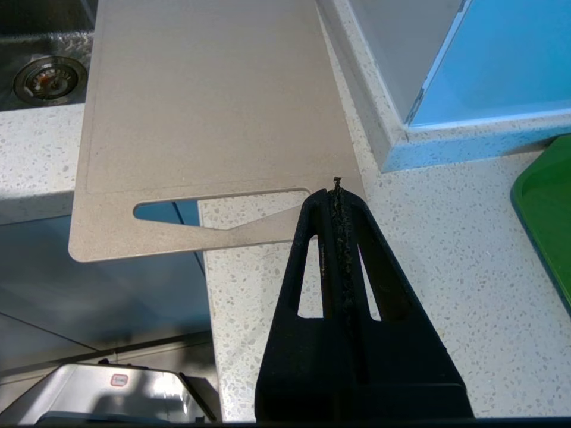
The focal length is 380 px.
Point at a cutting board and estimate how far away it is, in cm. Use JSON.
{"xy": [214, 116], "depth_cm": 34.6}
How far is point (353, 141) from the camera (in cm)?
34.8
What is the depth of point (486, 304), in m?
0.286
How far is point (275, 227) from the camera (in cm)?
30.4
